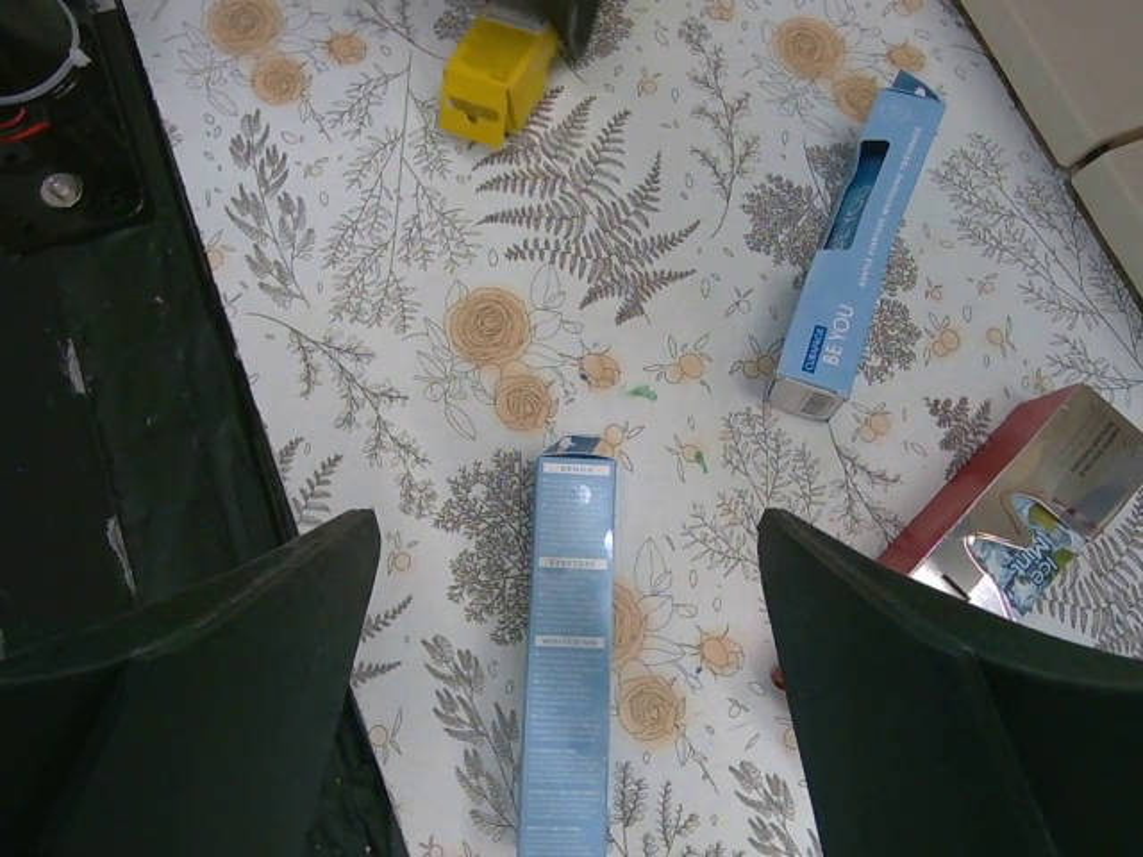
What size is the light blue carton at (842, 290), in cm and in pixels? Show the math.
True size ≈ 17.5 cm
Endpoints: (801, 415), (913, 76)
Size in pixels = √((913 - 801)² + (415 - 76)²) = 357 px
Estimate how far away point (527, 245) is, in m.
0.347
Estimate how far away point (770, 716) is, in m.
0.303
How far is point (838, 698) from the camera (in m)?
0.105
